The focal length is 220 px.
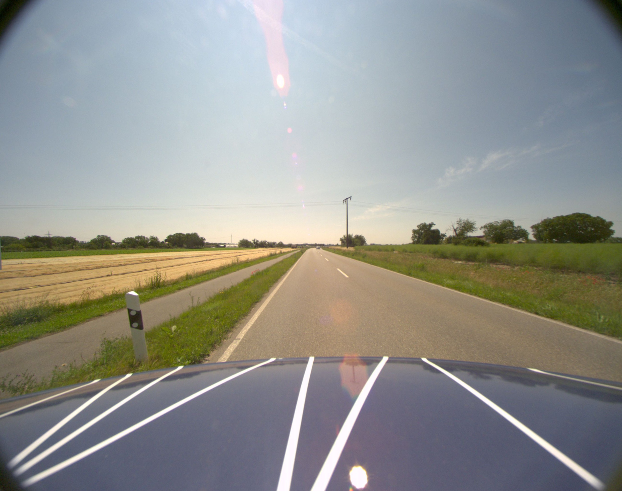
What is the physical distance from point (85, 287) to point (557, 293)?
23285mm

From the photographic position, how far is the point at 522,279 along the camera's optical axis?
30.5 ft

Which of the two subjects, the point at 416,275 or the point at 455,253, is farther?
the point at 455,253

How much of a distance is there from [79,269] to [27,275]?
16.4ft

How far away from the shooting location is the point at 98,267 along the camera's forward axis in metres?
30.2

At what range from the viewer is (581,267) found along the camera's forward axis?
1240 centimetres

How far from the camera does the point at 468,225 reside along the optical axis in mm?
62526

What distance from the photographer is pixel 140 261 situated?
37.8 metres

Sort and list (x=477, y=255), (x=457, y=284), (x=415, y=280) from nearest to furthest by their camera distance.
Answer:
1. (x=457, y=284)
2. (x=415, y=280)
3. (x=477, y=255)

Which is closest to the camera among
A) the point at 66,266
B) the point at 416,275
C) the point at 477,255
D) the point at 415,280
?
the point at 415,280

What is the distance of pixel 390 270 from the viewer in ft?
45.9

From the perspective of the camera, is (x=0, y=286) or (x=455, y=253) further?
(x=455, y=253)

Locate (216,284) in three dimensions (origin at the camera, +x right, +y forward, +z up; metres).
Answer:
(-5.42, 12.41, -2.10)

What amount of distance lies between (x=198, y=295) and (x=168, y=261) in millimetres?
33951

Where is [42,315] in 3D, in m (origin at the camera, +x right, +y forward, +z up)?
(-7.55, 6.11, -1.90)

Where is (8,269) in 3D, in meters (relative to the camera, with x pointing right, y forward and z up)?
(-41.84, 30.04, -2.92)

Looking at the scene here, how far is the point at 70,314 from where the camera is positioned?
689 centimetres

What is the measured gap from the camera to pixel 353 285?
8.92 m

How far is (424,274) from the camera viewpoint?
1220 cm

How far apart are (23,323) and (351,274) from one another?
38.8ft

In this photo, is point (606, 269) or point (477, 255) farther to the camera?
point (477, 255)

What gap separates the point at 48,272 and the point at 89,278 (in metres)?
13.4

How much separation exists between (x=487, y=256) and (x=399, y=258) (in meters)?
7.76
